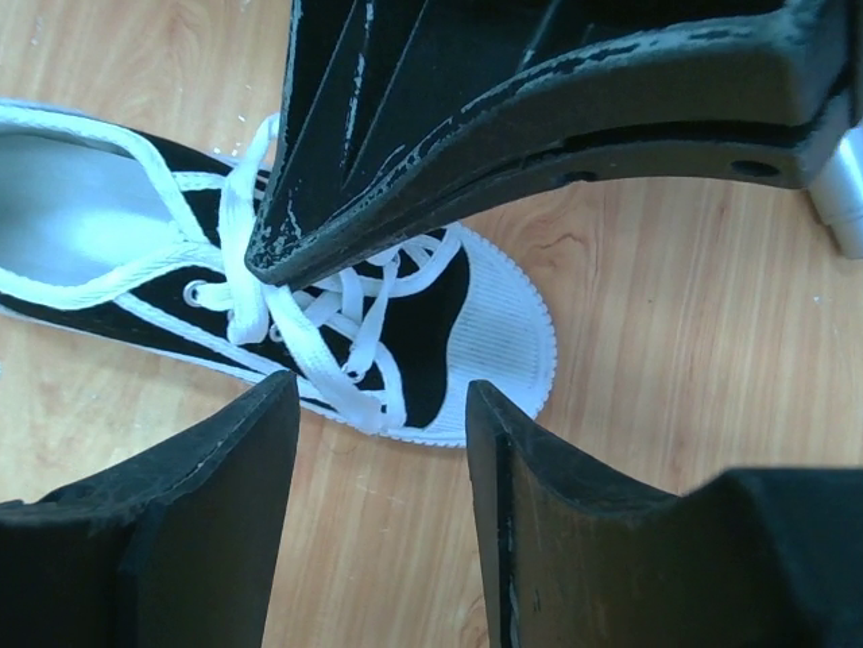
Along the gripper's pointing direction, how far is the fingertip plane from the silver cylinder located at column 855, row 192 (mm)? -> 136 millimeters along the approach axis.
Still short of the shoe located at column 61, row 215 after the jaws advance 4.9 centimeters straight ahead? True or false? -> true
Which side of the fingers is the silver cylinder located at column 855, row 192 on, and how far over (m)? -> Probably 0.216 meters to the right.
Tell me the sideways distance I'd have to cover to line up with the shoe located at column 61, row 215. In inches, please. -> Estimate: 4.7 inches to the left.
